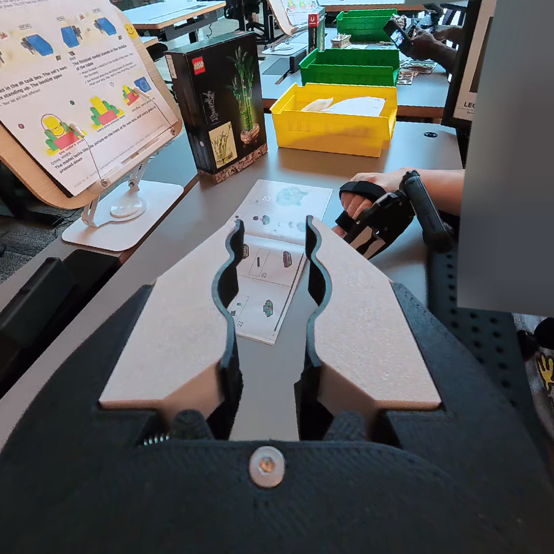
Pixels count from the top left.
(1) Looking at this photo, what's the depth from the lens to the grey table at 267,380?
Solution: About 398 mm from the camera.
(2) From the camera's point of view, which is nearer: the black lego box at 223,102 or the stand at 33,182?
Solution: The closer one is the stand.
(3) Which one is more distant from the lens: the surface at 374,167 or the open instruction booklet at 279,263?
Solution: The surface at 374,167, I'd say.
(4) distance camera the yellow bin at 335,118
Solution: 692 mm from the camera.
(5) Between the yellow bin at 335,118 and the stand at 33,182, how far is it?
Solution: Somewhere around 596 mm.
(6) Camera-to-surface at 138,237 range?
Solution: About 592 mm from the camera.
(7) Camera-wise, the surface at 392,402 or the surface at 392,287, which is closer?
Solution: Should be the surface at 392,402.
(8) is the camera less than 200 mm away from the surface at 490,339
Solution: no
